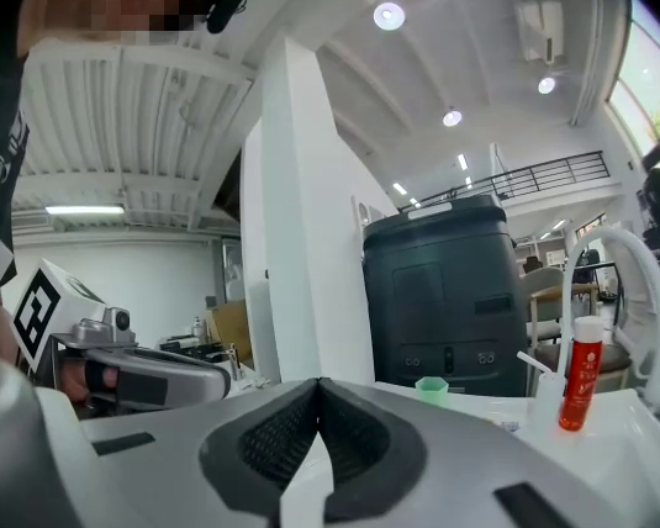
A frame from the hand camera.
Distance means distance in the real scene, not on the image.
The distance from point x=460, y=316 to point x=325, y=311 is 41 centimeters.
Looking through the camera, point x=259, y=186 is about 146 centimeters away.
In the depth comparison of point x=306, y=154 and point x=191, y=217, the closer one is point x=306, y=154.
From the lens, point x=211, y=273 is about 322 centimeters away.
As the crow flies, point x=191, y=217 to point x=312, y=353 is 333 centimeters.
